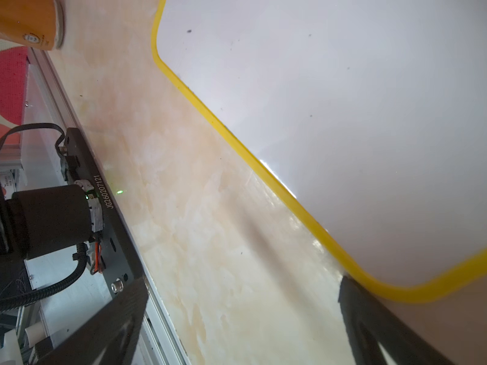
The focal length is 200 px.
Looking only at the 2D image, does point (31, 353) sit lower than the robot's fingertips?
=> yes
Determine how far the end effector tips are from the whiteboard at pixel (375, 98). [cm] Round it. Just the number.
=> 10
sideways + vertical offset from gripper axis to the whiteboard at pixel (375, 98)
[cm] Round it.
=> right by 5 / up by 8
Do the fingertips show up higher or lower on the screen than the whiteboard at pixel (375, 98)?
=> lower
